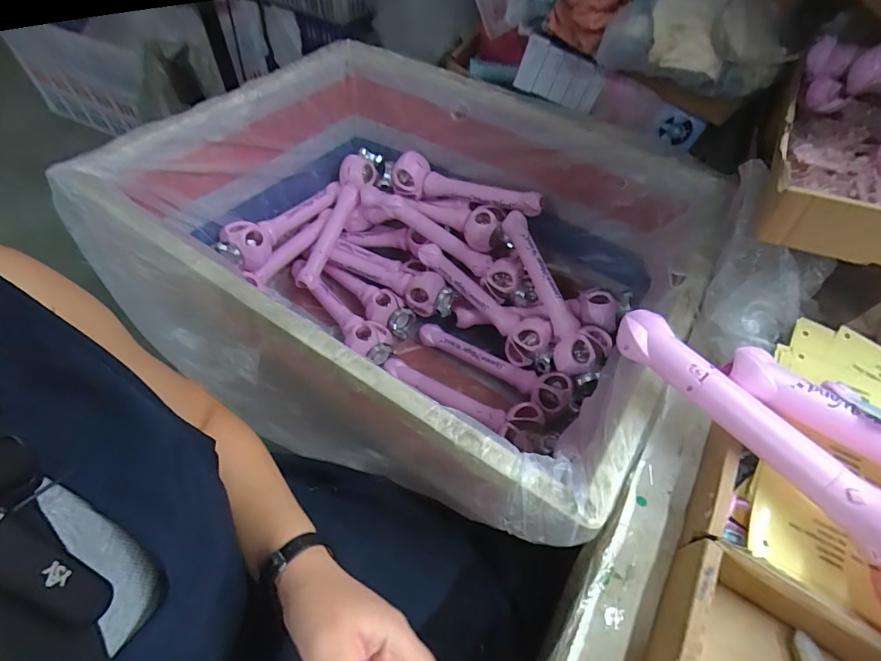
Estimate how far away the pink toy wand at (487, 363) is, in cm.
87.3
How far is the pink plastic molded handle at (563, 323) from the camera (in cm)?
84.9
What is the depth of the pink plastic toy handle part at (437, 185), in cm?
91.4
